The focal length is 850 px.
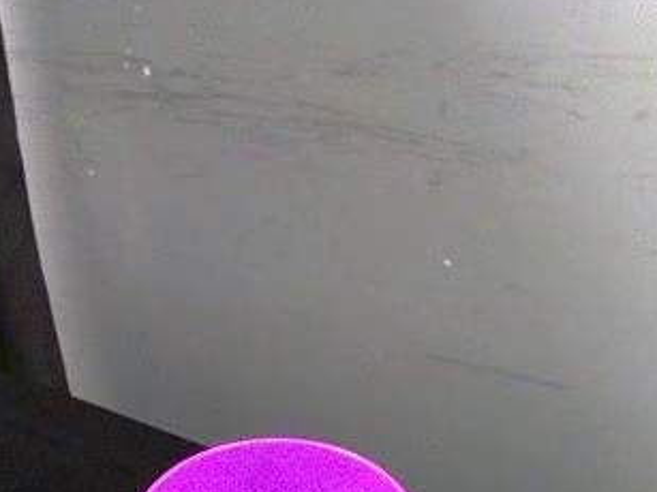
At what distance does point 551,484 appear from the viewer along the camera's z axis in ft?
2.467

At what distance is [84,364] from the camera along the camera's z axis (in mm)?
1009

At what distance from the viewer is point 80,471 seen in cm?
49.0

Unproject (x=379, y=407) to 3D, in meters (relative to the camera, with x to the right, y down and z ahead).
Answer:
(0.048, 0.155, 0.813)

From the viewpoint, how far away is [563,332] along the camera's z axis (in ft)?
2.316

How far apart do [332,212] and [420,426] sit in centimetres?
21.7

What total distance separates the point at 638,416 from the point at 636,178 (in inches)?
7.56

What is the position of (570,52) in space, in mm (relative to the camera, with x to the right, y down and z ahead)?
(172, -139, 645)

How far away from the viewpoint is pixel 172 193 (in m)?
0.857

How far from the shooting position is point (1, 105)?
0.816m

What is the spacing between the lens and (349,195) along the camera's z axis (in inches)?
30.01

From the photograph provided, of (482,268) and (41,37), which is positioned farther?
(41,37)

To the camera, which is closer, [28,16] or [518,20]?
[518,20]

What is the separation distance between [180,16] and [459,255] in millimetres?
340

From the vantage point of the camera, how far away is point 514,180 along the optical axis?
27.17 inches

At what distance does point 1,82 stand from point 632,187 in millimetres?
579

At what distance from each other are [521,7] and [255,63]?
238 mm

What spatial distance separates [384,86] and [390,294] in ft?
0.600

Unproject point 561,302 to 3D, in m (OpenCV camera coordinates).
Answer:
(0.184, 0.046, 0.700)

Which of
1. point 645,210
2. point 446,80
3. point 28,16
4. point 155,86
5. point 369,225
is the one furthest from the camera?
point 28,16

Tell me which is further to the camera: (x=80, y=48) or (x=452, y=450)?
(x=80, y=48)

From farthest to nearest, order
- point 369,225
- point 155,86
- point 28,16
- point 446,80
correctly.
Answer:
point 28,16, point 155,86, point 369,225, point 446,80

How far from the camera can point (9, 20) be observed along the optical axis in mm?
897
